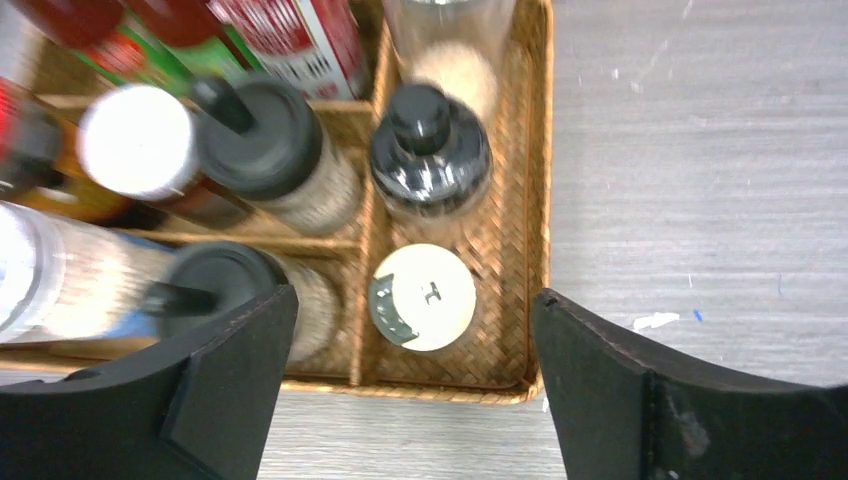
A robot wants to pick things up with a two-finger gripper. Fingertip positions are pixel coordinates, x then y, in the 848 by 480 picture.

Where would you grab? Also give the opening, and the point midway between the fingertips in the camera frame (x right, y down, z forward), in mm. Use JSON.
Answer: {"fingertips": [[383, 355], [467, 244]], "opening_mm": 68, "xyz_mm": [4, 26, 213]}

